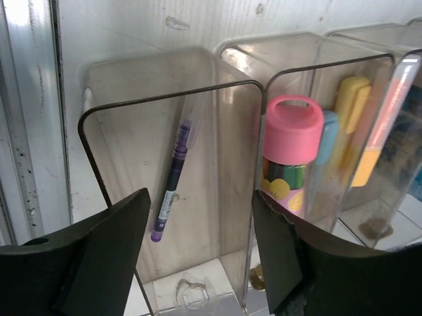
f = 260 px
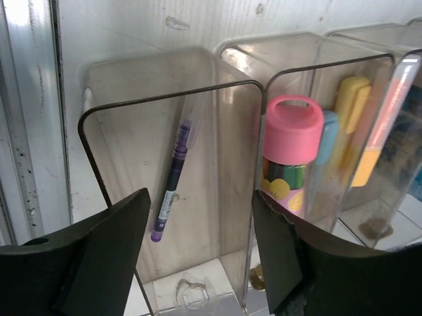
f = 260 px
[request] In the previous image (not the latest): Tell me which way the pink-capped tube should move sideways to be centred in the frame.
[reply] left
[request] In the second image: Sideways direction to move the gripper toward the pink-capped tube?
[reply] right
